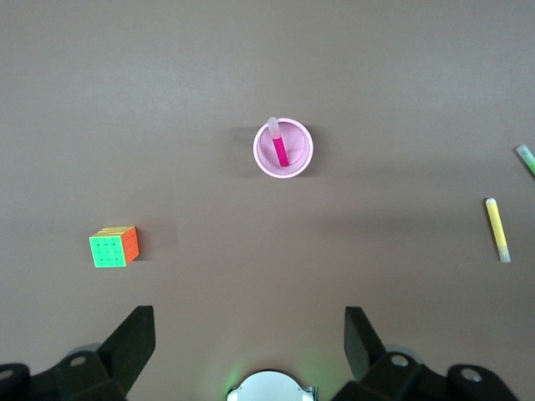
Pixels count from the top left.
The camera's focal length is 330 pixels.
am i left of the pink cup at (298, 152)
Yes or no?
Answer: Yes.
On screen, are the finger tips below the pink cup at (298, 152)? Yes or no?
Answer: Yes.
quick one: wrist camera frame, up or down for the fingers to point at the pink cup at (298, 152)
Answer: Up.
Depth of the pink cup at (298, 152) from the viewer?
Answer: 573 millimeters.
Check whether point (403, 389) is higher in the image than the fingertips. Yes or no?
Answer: No.
